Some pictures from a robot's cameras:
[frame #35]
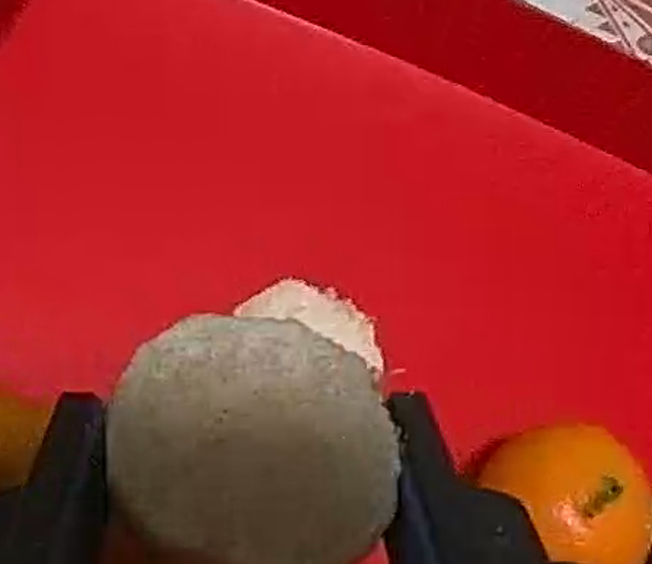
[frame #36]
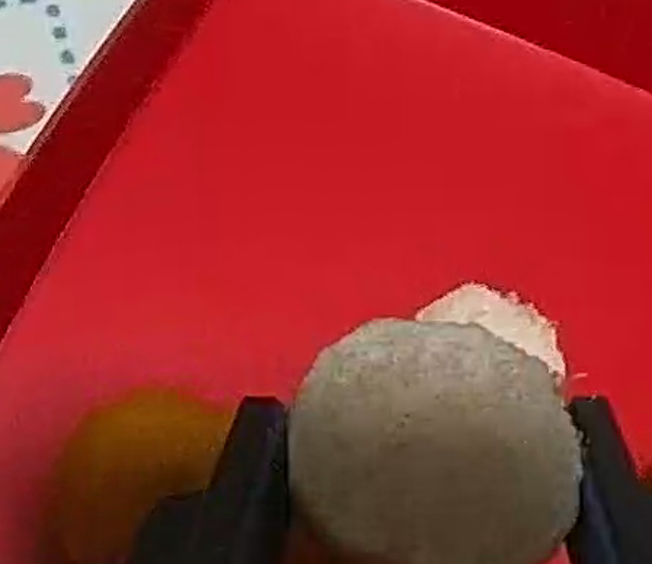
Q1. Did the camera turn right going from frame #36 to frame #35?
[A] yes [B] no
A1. A

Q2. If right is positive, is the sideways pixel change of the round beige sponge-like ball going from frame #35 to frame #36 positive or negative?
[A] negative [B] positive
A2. B

